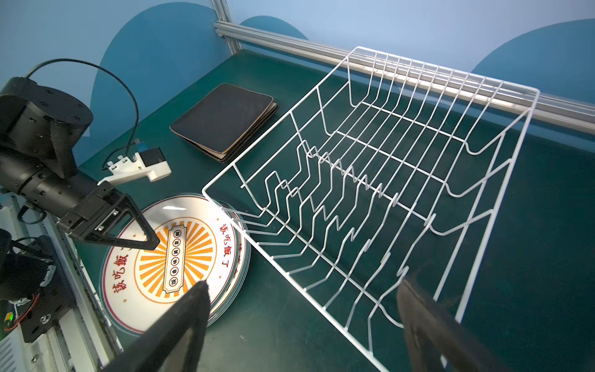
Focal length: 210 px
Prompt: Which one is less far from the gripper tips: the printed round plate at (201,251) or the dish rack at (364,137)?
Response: The printed round plate

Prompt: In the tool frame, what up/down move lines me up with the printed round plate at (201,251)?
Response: 7.7 inches down

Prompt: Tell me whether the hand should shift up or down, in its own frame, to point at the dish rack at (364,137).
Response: Down

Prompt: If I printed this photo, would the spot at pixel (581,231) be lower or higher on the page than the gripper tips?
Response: Higher

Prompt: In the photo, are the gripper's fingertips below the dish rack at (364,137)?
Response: Yes

